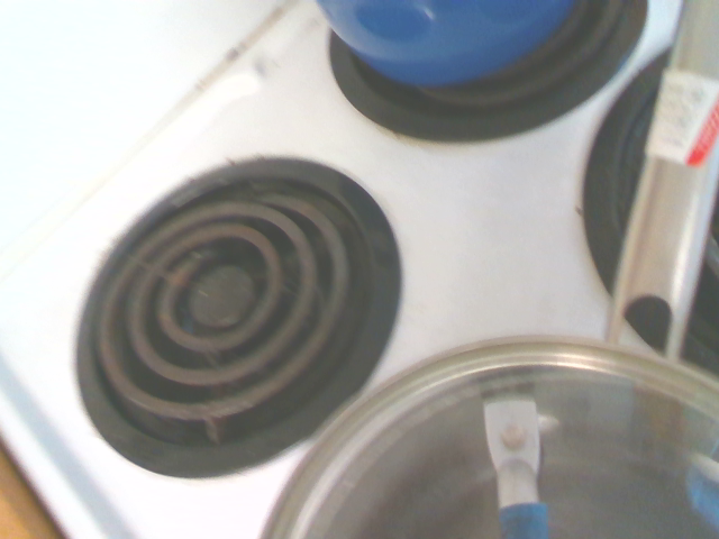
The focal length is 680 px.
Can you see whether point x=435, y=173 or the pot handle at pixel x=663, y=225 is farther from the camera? point x=435, y=173
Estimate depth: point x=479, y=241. 34.3 cm
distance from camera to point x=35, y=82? 47.9 cm
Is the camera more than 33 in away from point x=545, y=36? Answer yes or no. no
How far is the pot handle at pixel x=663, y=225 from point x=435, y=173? 15.4 cm
